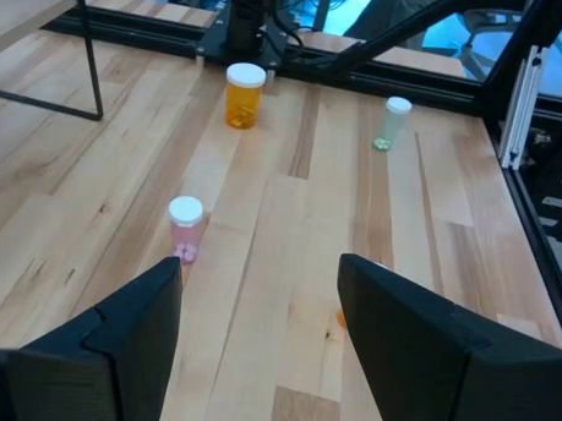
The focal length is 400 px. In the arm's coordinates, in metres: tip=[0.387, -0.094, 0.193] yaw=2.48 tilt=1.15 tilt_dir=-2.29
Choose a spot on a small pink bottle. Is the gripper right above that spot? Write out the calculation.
Small pink bottle: at (185, 211)
Where the gripper would land: below the image
Offset right in the image ≈ -0.024 m
Offset up in the image ≈ 0.153 m
Image right, in the arm's axes = (cos(yaw), sin(yaw)) = (cos(2.48), sin(2.48)) = (-0.789, 0.614)
Image up, in the arm's axes = (-sin(yaw), cos(yaw)) = (-0.614, -0.789)
Move = offset right × image right + offset up × image up = -0.024 × (-0.789, 0.614) + 0.153 × (-0.614, -0.789) = (-0.075, -0.135) m
Goal = tip + move = (0.387, -0.094) + (-0.075, -0.135) = (0.312, -0.229) m
Distance to move = √((-0.075)² + (-0.135)²) = 0.154 m
Lined up (within 0.02 m)? 0.154 ≥ 0.02, so no
